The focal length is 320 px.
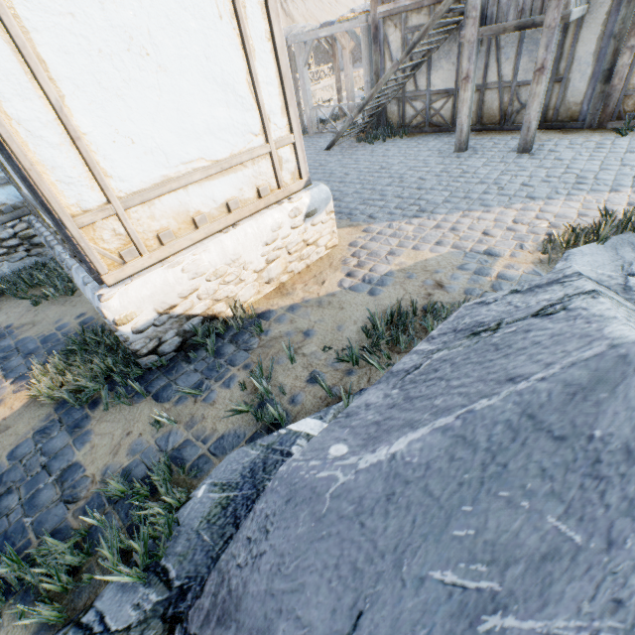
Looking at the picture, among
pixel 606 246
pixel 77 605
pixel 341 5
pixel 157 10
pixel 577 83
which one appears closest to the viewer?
pixel 77 605

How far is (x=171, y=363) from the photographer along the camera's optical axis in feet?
12.3

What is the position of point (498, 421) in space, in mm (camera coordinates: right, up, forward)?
(659, -377, 1155)

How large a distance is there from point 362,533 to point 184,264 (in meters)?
3.18

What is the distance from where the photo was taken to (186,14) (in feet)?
9.71

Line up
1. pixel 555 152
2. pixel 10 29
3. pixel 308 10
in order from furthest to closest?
1. pixel 308 10
2. pixel 555 152
3. pixel 10 29

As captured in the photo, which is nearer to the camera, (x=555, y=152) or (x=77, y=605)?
(x=77, y=605)

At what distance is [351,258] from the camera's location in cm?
484

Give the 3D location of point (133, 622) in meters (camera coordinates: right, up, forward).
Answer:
(-1.06, -1.75, 1.83)

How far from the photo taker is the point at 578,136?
23.6ft

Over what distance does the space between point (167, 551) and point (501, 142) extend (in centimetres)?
987

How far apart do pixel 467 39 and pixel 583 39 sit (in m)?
2.60

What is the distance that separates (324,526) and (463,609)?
547 millimetres

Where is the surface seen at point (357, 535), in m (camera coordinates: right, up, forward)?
(0.16, -0.87, 1.27)

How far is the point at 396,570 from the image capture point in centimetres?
121

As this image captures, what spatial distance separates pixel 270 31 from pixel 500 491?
4.66 metres

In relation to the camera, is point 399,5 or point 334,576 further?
point 399,5

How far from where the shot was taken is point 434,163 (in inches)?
296

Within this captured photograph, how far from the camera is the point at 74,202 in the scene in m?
2.88

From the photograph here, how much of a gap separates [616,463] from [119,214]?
3.88 m

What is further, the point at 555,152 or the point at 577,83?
the point at 577,83

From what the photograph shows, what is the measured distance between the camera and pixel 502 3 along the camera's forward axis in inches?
233

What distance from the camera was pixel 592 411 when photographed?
1058 millimetres
